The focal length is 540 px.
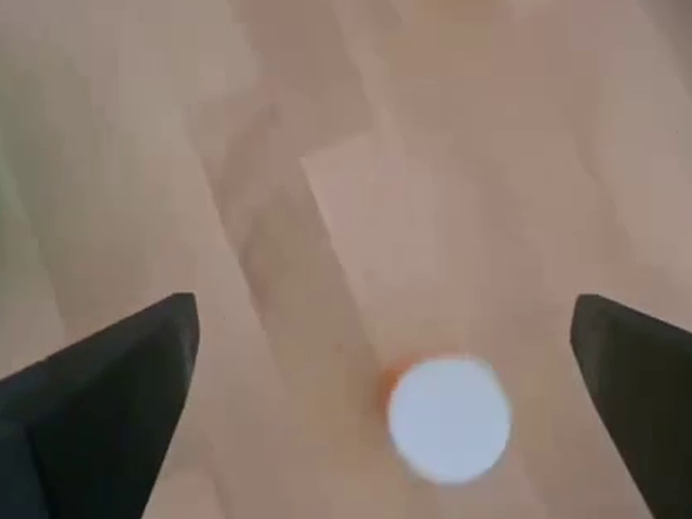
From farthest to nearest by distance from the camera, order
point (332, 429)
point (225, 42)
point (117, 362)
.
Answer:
point (225, 42) → point (332, 429) → point (117, 362)

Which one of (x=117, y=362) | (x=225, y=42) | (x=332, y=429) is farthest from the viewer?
(x=225, y=42)

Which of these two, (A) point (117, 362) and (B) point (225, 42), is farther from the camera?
(B) point (225, 42)

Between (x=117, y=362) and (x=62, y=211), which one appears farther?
(x=62, y=211)

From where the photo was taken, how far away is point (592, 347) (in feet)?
0.327

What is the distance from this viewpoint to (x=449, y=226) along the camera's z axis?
27.6cm

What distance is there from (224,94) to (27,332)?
0.156 m

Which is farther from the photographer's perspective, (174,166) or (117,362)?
(174,166)

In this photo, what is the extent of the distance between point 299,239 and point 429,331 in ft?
0.259

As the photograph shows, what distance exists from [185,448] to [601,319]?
218 mm

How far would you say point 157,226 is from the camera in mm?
272

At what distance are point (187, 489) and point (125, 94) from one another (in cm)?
20.2

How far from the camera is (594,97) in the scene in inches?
11.30

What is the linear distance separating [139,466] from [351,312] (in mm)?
184

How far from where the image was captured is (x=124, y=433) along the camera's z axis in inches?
3.29

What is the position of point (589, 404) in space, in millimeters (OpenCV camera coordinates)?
(118, 70, 267)

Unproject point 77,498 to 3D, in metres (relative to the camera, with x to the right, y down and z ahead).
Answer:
(-0.036, 0.032, 0.072)

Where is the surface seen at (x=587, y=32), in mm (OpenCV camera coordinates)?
(131, -123, 292)

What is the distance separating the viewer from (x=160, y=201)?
274 millimetres

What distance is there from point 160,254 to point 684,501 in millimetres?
241

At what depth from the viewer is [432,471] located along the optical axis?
0.650ft

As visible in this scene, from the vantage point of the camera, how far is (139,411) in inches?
3.46

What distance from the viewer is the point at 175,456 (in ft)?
0.847
